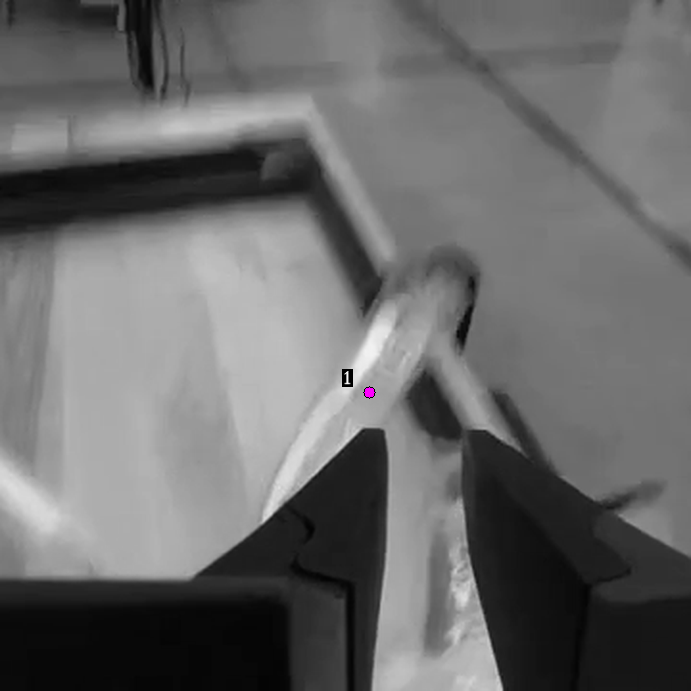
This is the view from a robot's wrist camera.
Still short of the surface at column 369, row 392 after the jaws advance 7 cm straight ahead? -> no
